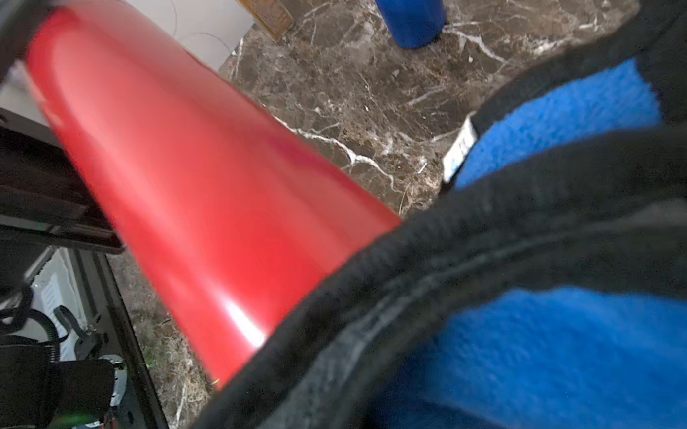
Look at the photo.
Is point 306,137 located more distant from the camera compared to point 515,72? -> yes
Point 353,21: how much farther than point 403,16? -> about 99 mm
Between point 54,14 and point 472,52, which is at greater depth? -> point 472,52
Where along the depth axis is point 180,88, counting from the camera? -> about 122 mm
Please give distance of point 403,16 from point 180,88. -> about 280 mm
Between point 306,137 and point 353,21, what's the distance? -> about 159 mm
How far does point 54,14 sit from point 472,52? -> about 316 mm
